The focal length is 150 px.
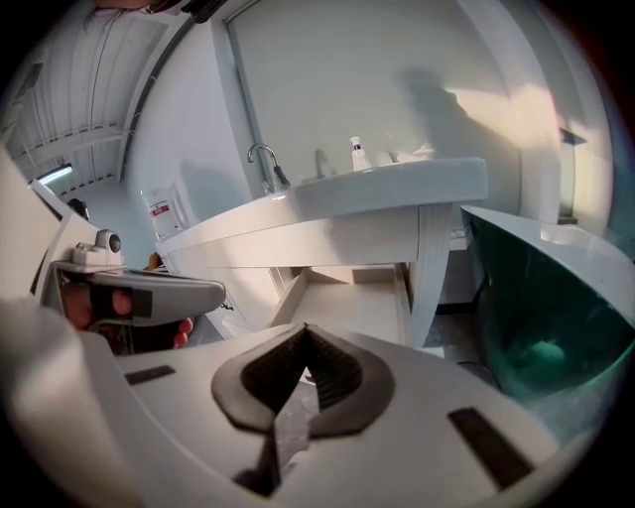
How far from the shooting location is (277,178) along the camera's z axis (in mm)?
609

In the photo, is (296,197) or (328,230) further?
(328,230)

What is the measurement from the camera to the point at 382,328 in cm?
25.7

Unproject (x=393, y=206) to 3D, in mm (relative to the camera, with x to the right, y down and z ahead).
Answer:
(90, -53, 151)

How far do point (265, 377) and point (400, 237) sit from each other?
221 mm

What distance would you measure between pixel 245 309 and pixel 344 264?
39.7cm

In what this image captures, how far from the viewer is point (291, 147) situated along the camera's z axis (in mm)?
735

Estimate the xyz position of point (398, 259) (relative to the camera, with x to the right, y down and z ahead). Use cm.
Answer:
(13.4, 0.9, 21.4)

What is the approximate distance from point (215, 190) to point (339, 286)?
1.015 metres

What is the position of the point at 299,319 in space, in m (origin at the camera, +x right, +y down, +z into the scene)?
(-0.031, 0.152, 0.327)

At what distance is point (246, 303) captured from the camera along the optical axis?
44.7 cm

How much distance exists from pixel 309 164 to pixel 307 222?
0.675m

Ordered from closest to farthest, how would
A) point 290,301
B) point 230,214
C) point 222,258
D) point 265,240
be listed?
point 230,214 < point 265,240 < point 290,301 < point 222,258

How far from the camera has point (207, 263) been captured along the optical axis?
1.409 ft

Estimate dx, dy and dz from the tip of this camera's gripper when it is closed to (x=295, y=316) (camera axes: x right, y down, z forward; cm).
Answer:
(-3.4, 9.4, 23.2)

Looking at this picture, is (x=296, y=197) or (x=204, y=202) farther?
(x=204, y=202)

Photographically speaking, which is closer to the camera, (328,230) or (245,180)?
(328,230)

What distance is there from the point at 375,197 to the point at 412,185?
0.042m

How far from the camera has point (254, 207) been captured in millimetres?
218

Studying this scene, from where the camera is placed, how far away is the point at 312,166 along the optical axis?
750 millimetres

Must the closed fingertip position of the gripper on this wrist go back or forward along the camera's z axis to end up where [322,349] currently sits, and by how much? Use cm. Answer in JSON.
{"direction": "back", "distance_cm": 2.7}

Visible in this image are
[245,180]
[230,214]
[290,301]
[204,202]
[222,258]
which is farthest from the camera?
[204,202]

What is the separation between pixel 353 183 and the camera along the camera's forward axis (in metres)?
0.155

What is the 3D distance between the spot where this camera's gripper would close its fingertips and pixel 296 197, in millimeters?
151

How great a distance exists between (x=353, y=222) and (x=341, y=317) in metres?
0.205

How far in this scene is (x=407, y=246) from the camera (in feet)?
0.657

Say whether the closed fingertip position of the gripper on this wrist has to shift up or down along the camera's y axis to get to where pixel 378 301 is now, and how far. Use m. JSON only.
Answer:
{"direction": "down", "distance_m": 0.052}
